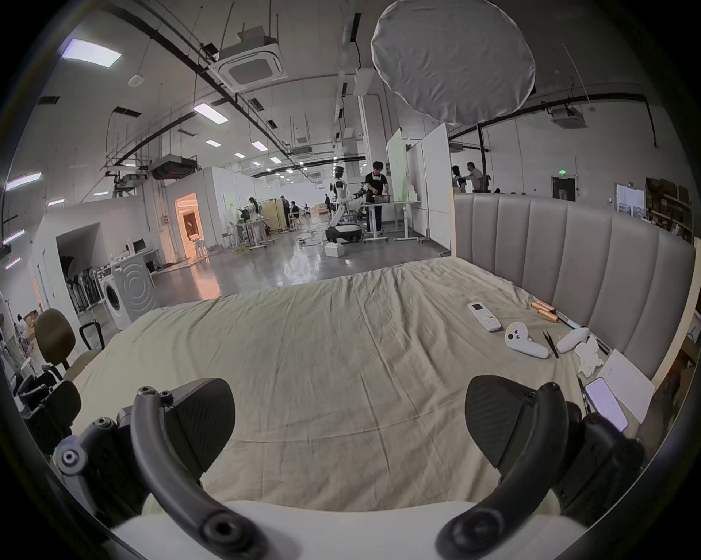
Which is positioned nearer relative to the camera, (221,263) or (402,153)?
(402,153)

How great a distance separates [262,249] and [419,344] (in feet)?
17.18

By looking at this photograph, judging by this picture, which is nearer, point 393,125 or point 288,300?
point 288,300

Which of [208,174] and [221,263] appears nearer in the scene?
[221,263]

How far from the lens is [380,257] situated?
2.98 m

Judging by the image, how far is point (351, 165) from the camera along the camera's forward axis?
6476 mm

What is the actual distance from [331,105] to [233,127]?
339.2 centimetres

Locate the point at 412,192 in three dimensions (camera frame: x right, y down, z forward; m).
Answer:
(1.110, -1.595, 3.457)

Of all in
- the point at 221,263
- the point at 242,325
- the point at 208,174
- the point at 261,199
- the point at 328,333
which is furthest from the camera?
the point at 261,199

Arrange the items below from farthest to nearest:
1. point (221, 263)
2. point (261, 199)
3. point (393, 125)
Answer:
point (261, 199)
point (393, 125)
point (221, 263)

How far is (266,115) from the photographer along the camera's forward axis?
5.40m

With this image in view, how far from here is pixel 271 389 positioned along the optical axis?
15.89 inches

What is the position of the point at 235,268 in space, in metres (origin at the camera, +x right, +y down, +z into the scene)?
(-2.340, -0.245, 3.778)

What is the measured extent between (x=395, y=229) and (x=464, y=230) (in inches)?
161.38

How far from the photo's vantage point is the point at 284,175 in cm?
654.3

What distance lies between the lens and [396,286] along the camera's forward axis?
83.2 centimetres

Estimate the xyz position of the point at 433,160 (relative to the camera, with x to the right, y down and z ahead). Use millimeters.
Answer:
(1221, -1765, 2573)

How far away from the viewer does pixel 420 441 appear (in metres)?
0.26

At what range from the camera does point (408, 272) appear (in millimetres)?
948

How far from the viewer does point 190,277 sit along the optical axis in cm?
371.7

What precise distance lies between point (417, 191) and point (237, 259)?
420.4cm

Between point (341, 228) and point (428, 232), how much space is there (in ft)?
5.40

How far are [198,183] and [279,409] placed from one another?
7.97 meters
